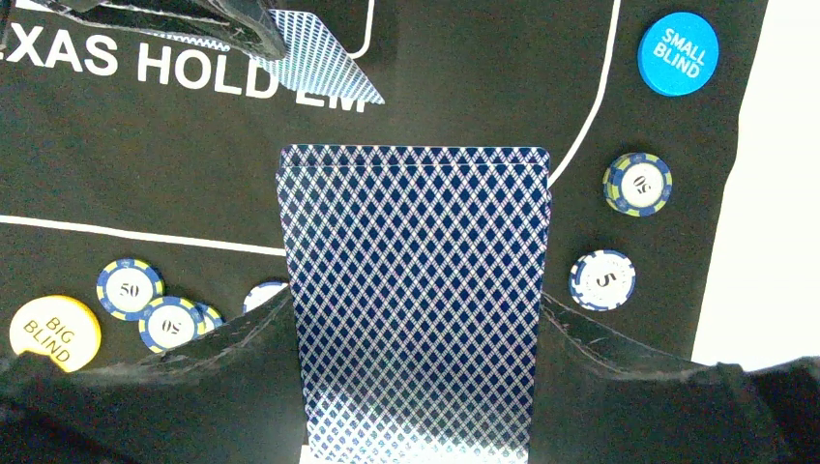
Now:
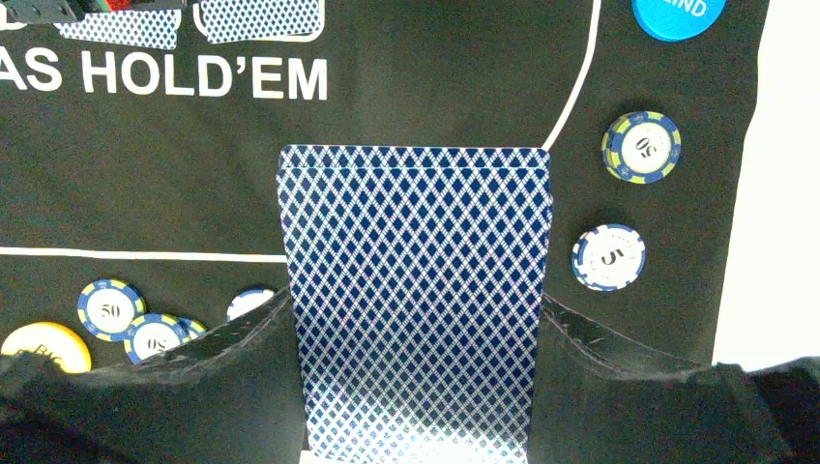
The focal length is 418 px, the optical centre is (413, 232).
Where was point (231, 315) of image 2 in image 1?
[245, 306]
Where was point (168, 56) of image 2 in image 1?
[221, 57]
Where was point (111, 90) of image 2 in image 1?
[163, 81]
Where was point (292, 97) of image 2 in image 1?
[332, 106]
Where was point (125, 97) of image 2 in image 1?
[175, 89]
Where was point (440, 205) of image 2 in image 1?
moved
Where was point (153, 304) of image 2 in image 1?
[172, 286]
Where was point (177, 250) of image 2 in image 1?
[203, 237]
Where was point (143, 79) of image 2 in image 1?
[195, 75]
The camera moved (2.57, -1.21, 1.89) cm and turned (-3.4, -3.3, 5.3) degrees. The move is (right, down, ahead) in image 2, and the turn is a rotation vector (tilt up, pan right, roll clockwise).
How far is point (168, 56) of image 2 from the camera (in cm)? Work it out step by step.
In image 1: (221, 57)
Lens distortion: small
With the camera's turn undone = (221, 57) rotated by (3.4, 3.3, -5.3) degrees = (229, 50)
Disparity in x = 229 - 168 = 61 px
Pixels from centre = 229 - 413 = -184 px
Depth = (focal length * move right - pixels from centre * move ahead) / disparity = (418 * 2.57 - (-184) * 1.89) / 61 = (1074.26 - (-347.76)) / 61 = 1422.02 / 61 = 23.3 cm
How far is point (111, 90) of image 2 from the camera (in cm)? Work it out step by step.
In image 1: (163, 81)
Lens distortion: small
With the camera's turn undone = (163, 81) rotated by (3.4, 3.3, -5.3) degrees = (176, 81)
Disparity in x = 176 - 111 = 65 px
Pixels from centre = 176 - 413 = -237 px
Depth = (focal length * move right - pixels from centre * move ahead) / disparity = (418 * 2.57 - (-237) * 1.89) / 65 = (1074.26 - (-447.93)) / 65 = 1522.19 / 65 = 23.4 cm
